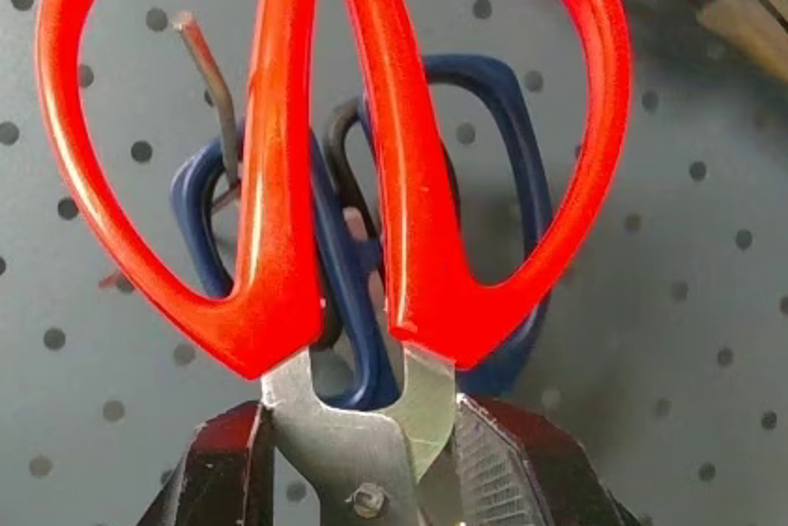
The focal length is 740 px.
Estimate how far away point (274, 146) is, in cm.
10.4
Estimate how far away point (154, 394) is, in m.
0.199
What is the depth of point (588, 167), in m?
0.106
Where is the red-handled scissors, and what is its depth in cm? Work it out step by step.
Pixel: (440, 309)
Opposite edges: (53, 142), (620, 142)
Size in the image = 620 - 53 = 567 px
Real size ~ 8.2 cm
Depth = focal length * real size / size in the image = 740 * 8.2 / 567 = 10.7 cm
